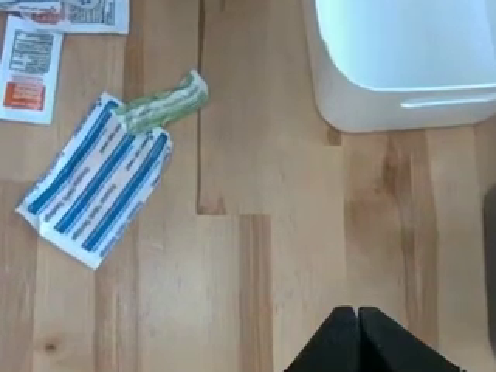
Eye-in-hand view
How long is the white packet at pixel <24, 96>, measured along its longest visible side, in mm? About 58 mm
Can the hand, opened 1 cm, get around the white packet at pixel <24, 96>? No
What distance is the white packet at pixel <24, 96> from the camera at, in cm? About 29.0 cm
